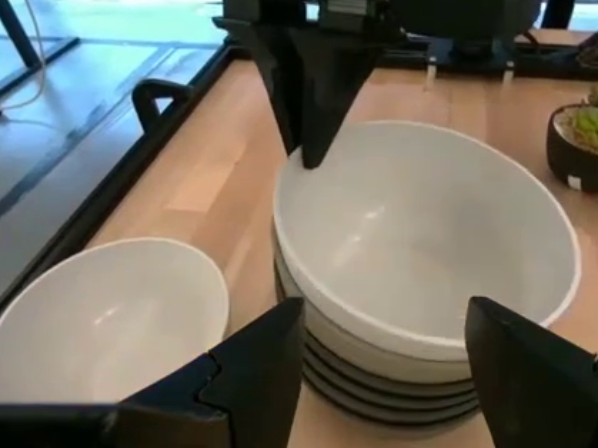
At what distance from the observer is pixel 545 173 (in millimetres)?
485

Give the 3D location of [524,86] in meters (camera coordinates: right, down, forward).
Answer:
(0.318, -0.194, 0.624)

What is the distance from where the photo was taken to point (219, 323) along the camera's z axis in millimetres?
323

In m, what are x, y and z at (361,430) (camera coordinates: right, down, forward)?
(0.043, 0.142, 0.309)

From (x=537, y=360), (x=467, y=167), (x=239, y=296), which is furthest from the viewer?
(x=239, y=296)

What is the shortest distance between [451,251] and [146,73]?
273.1cm

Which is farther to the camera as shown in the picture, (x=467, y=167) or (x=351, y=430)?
(x=351, y=430)

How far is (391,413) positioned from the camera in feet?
0.747

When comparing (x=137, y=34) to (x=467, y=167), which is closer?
(x=467, y=167)

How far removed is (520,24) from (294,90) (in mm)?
108

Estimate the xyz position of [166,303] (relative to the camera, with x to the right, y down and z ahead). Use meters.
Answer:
(-0.104, 0.063, 0.378)

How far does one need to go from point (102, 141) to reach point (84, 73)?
2.507 ft

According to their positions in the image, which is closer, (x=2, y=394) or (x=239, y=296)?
(x=2, y=394)

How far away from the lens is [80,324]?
1.175ft

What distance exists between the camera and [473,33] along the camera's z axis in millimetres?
162

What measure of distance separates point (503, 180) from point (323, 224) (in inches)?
4.17

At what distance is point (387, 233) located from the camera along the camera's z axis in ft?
0.956

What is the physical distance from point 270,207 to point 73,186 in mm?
1761

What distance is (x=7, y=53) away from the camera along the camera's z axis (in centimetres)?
298.9

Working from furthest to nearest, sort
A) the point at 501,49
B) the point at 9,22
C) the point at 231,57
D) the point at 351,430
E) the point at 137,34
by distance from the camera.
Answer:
1. the point at 137,34
2. the point at 9,22
3. the point at 231,57
4. the point at 501,49
5. the point at 351,430

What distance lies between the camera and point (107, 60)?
2851 mm

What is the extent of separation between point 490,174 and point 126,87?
2.641 m

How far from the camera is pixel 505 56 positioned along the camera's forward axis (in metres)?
0.642
